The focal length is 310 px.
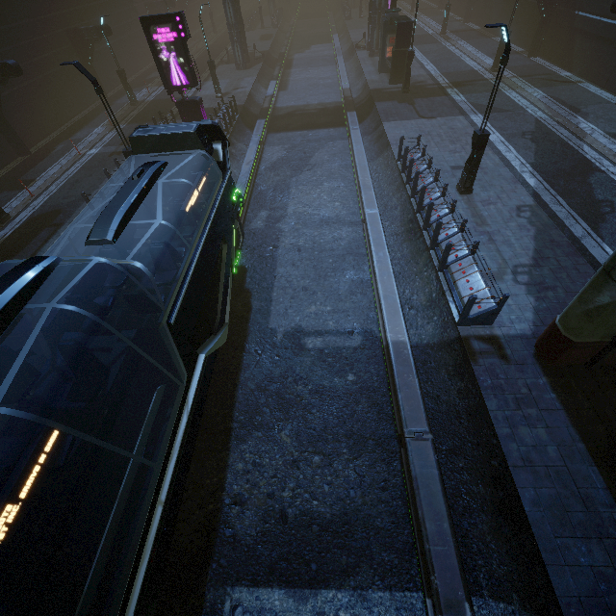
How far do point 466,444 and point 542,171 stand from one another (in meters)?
13.8

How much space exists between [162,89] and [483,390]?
36.3 meters

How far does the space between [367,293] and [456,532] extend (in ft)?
24.8

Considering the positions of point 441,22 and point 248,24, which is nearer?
point 441,22

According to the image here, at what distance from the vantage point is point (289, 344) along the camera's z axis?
34.9 ft

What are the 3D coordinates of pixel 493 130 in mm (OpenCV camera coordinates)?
(10650, -10207, 17703)

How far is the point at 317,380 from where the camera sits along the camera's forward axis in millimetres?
9656

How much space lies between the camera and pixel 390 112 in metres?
20.8

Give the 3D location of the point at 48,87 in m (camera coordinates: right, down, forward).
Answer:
(-19.84, -16.90, 23.56)

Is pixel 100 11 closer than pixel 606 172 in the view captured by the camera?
No

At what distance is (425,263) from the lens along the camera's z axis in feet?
37.9

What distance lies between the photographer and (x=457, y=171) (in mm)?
15047

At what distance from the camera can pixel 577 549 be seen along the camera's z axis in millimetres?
5789

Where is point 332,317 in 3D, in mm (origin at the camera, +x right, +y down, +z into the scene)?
(896, 334, 11242)

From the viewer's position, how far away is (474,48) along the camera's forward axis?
29672 millimetres

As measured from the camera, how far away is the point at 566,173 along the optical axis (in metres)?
14.1

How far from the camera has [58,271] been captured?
1254 centimetres

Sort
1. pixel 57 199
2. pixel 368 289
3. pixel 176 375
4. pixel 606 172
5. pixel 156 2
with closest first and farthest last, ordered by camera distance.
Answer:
pixel 176 375 → pixel 368 289 → pixel 606 172 → pixel 57 199 → pixel 156 2

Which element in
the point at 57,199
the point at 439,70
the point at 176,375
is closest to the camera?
the point at 176,375

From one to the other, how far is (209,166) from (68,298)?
211 inches

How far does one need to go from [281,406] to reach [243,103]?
25099mm

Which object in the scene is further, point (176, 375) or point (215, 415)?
point (215, 415)

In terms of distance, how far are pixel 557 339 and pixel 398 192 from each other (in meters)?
9.97
